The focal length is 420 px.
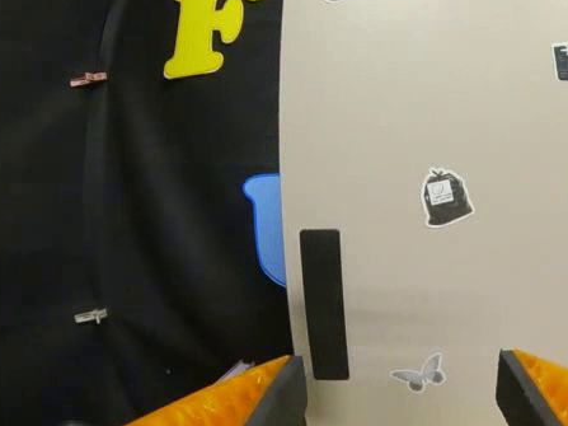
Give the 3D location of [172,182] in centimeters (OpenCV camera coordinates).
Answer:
(-27.9, -8.1, 100.5)

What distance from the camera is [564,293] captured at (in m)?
0.280

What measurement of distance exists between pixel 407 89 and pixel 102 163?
92.1 centimetres

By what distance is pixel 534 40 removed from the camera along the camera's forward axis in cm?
26.1

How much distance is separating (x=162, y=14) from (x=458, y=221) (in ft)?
3.480

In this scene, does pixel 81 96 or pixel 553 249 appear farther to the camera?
pixel 81 96

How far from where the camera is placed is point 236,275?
0.982 m

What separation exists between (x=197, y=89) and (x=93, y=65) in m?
0.356

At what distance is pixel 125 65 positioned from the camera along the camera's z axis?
1.018m

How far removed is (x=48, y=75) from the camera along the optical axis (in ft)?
2.909

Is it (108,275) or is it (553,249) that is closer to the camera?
(553,249)

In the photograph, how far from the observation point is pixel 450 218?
11.41 inches

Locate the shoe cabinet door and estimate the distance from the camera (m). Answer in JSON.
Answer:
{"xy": [464, 211], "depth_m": 0.288}

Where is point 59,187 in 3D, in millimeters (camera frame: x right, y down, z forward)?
(-574, -60, 940)

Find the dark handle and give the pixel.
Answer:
(322, 304)

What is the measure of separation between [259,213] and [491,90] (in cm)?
70.9

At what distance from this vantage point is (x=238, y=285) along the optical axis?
3.222ft

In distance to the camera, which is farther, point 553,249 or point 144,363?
point 144,363

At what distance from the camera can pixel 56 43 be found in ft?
2.926
